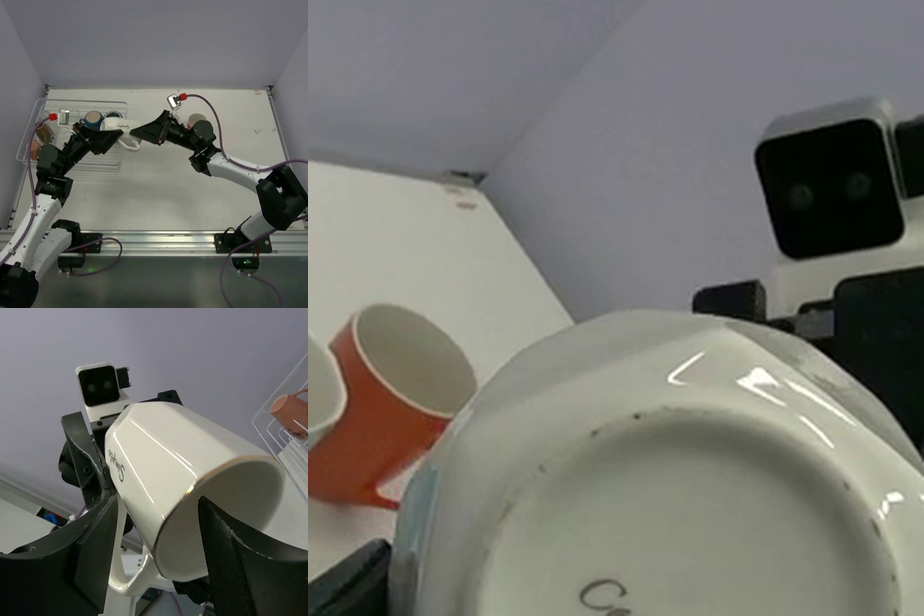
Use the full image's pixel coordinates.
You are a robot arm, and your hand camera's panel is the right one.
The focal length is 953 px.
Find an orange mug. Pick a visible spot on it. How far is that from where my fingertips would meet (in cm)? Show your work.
Where the fingertips would meet: at (669, 596), depth ≈ 14.8 cm
Orange mug: at (391, 402), depth ≈ 49.8 cm
Forward = object depth - fingertip depth = 49.8 - 14.8 = 35.0 cm
Right of the fingertips ≈ -16.6 cm
Down from the fingertips ≈ -4.3 cm
Distance = sqrt(forward^2 + right^2 + down^2) = sqrt(35.0^2 + (-16.6)^2 + (-4.3)^2) = 39.0 cm
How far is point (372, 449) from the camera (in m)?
0.519
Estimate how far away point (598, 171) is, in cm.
95.8
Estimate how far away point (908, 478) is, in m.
0.110
